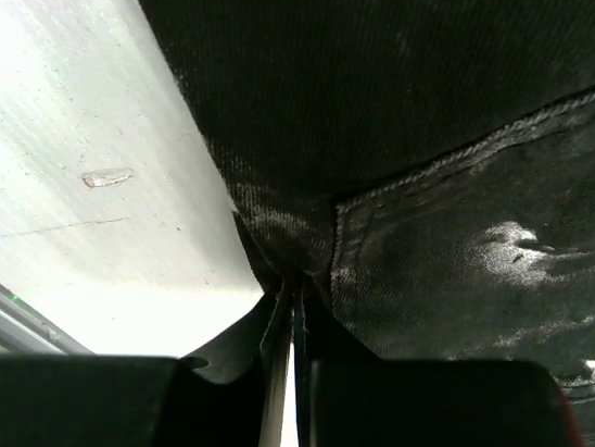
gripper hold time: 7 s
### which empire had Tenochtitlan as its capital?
Tenochtitlan was the capital of the Aztec Empire.

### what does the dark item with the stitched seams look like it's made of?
It looks like black denim or a similar woven fabric.

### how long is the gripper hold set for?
7 seconds

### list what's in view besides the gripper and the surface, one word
Garment

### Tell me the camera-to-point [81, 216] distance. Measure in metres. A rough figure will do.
About 0.12 meters.

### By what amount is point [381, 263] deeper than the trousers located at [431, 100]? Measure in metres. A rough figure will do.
About 0.04 meters.

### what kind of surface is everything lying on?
It's a white, scuffed flat surface with some scratches and marks.

